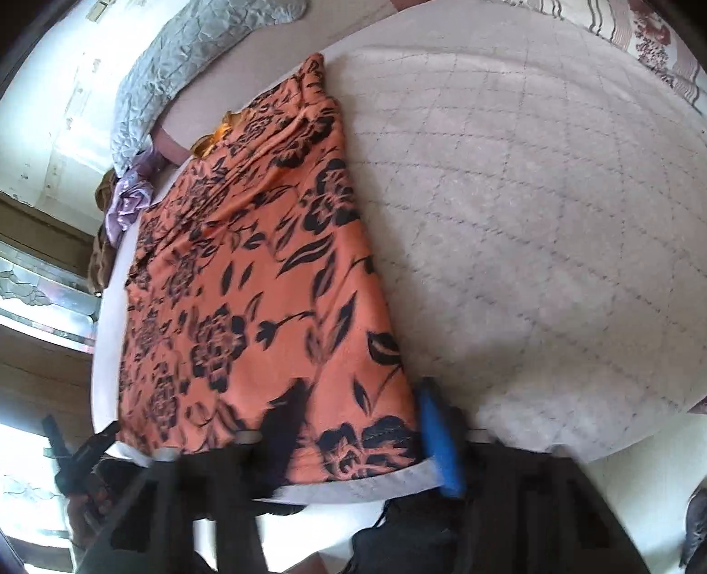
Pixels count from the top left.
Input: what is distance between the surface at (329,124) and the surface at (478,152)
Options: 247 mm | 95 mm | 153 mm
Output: 153 mm
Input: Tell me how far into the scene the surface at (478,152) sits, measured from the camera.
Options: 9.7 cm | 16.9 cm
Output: 16.9 cm
